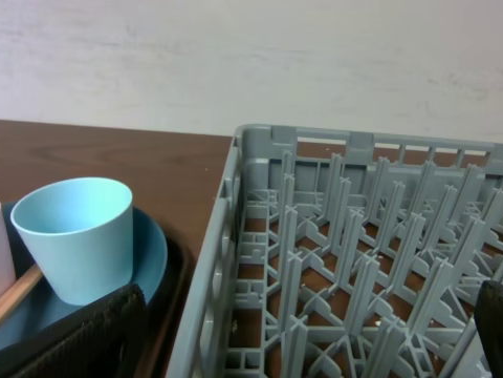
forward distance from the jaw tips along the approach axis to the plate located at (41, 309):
0.127m.
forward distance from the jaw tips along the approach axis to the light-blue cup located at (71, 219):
0.169m.
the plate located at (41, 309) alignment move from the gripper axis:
0.206m left, 0.125m down.
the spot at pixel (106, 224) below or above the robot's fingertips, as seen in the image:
Above.
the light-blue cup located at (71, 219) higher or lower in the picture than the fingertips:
Higher.
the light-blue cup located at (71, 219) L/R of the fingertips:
Left.
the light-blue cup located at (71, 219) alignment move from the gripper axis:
0.192m left, 0.069m down.
